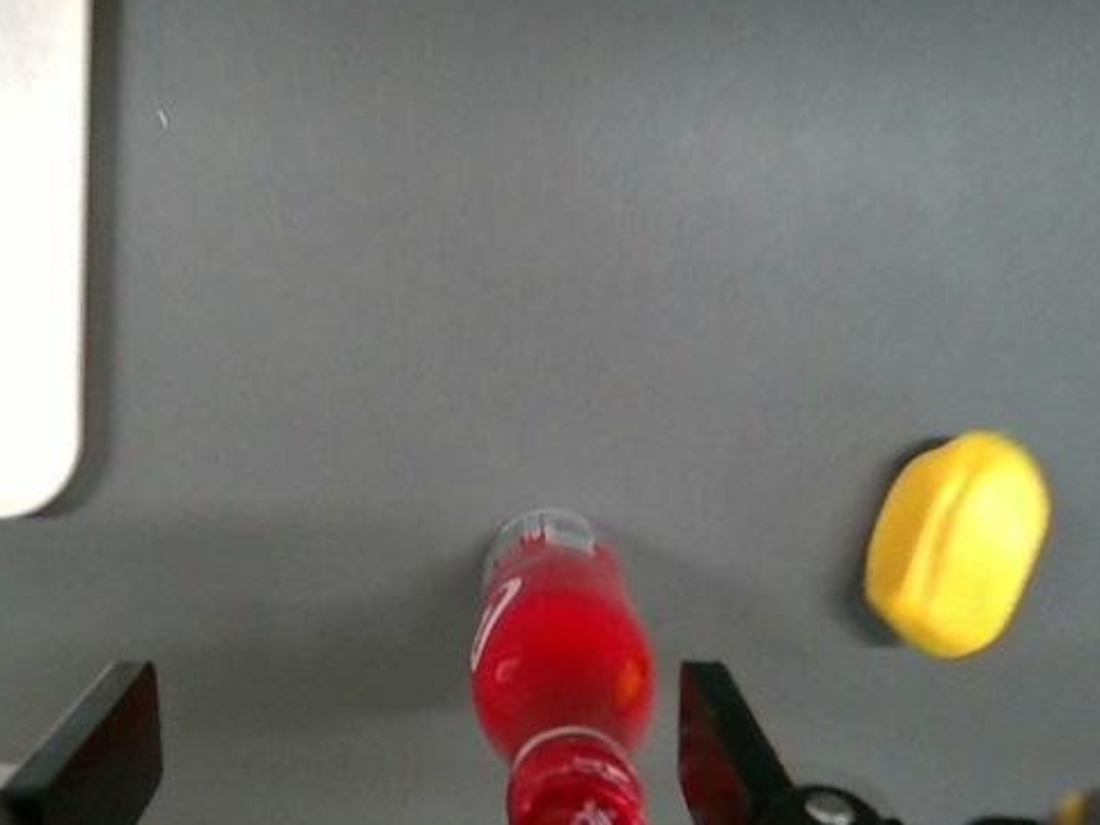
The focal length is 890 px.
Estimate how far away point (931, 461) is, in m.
0.33
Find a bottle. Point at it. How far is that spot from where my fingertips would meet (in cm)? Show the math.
Where the fingertips would meet: pixel (408, 680), depth ~ 15.5 cm
Bottle: pixel (558, 661), depth ~ 23.2 cm
Ahead = object depth - fingertip depth = 23.2 - 15.5 = 7.7 cm
Right of the fingertips ~ 3.4 cm
Down from the fingertips ~ 2.1 cm
Total distance = sqrt(ahead**2 + right**2 + down**2) = sqrt(7.7**2 + 3.4**2 + 2.1**2) = 8.7 cm
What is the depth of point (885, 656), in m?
0.35
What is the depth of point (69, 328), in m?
0.36
